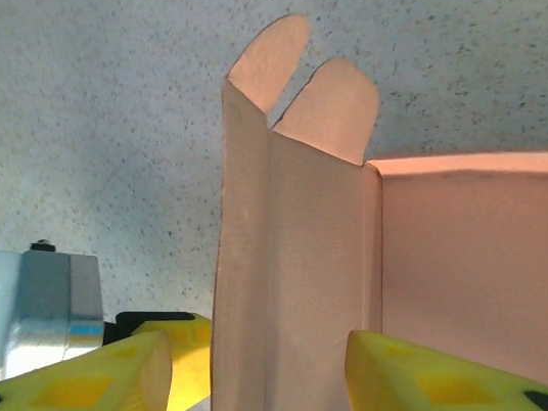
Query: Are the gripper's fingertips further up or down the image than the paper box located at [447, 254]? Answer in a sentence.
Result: In the image, the gripper's fingertips appear further down.
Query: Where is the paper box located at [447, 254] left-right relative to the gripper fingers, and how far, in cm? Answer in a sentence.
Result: The lateral move that lines the hand up with the paper box is 11.5 cm right.
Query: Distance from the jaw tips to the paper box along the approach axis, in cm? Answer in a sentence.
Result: In the pointing direction, the distance still to close between the jaws and the paper box is 13.3 cm.
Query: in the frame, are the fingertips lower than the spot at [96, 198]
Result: Yes.
